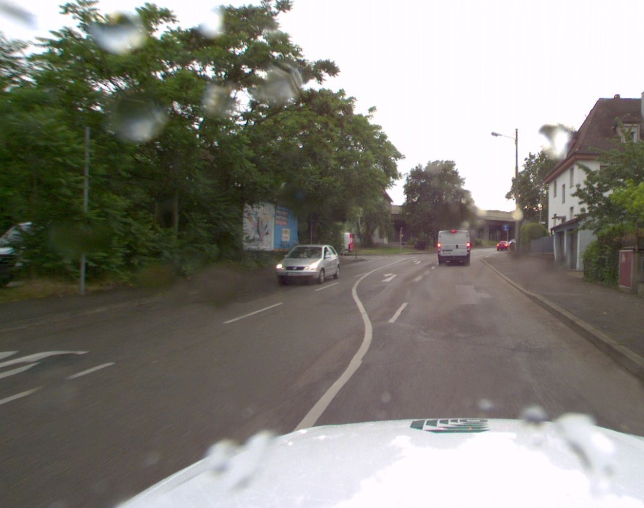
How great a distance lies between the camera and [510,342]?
662 centimetres

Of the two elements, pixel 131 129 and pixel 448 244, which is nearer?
pixel 131 129

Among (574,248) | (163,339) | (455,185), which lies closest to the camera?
(163,339)

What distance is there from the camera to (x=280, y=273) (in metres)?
22.5

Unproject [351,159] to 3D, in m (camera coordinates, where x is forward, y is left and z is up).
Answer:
(28.30, -1.93, 5.51)

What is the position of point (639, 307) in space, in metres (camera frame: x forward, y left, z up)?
(8.30, -6.35, -1.09)

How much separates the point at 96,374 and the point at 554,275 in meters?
17.1

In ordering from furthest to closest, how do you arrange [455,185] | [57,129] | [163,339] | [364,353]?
[455,185], [57,129], [163,339], [364,353]

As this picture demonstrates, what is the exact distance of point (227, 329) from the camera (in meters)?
9.12

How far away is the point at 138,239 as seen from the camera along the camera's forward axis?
623 inches

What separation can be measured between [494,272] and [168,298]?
46.8 ft

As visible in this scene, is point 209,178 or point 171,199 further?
point 209,178

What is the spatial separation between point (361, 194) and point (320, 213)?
17.6ft

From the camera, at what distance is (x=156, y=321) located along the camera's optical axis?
1049cm

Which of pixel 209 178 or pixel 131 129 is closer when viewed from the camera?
pixel 131 129

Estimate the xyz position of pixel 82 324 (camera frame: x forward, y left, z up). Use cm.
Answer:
(1050, 431, -131)

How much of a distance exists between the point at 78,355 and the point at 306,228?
28855 mm

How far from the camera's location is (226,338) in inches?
329

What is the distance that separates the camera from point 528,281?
52.7 feet

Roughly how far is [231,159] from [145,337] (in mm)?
8733

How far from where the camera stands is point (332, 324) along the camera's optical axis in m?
9.15

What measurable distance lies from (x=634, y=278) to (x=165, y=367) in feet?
37.5

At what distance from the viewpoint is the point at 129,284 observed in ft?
50.9
